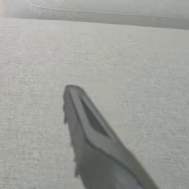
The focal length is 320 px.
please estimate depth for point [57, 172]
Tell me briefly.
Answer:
24.9 cm, roughly.
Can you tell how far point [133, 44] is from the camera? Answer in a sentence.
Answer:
Its depth is about 45.9 cm.
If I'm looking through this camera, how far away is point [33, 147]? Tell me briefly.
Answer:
Approximately 26.1 cm.
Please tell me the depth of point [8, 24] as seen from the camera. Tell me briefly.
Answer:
46.0 cm.
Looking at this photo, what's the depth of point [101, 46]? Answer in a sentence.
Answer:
I'd say 43.4 cm.
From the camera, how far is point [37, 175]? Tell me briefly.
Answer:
Maybe 24.2 cm.
